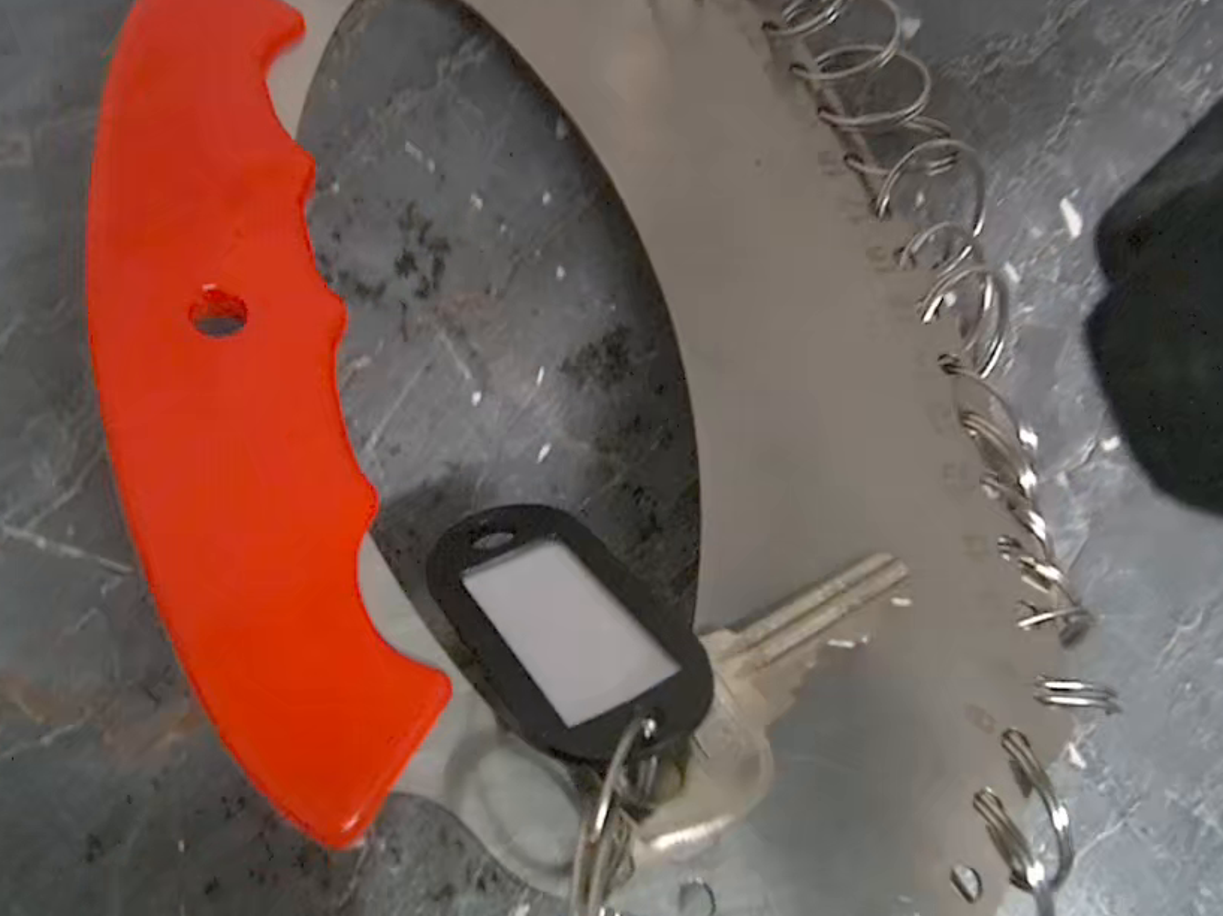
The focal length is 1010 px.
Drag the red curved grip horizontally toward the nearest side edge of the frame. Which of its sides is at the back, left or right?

right

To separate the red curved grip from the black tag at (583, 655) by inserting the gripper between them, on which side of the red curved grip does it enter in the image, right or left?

right

